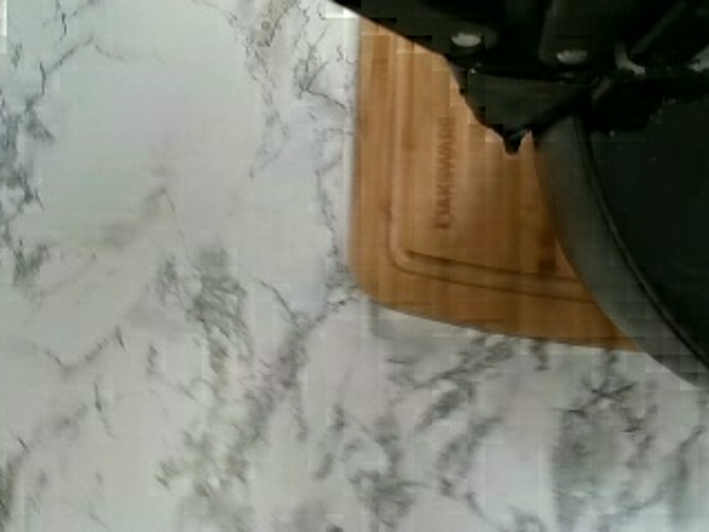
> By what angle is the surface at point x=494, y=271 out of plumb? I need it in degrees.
88
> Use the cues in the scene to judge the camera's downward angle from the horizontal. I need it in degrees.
71
